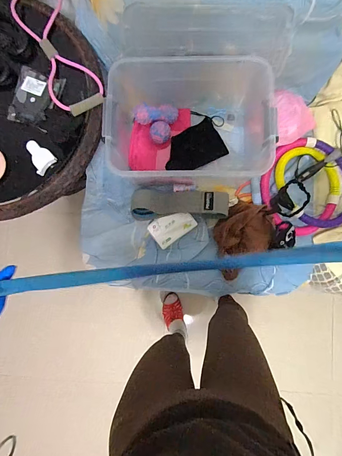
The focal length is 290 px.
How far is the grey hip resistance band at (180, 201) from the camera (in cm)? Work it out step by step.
Edge pixels: (130, 203), (229, 203)
True span: about 32.1 cm
Span in pixels = 229 - 130 = 99 px
Distance = focal length * true span / span in pixels = 290 * 32.1 / 99 = 94.0 cm
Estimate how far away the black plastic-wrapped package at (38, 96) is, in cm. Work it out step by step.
Edge pixels: (34, 69), (17, 122)
True span: about 14.9 cm
Span in pixels = sqrt((34 - 17)^2 + (122 - 69)^2) = 56 px
Distance = focal length * true span / span in pixels = 290 * 14.9 / 56 = 77.2 cm
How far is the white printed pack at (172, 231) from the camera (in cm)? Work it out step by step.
Edge pixels: (154, 240), (190, 214)
True span: about 14.6 cm
Span in pixels = sqrt((190 - 154)^2 + (240 - 214)^2) = 44 px
Distance = focal length * true span / span in pixels = 290 * 14.6 / 44 = 96.2 cm
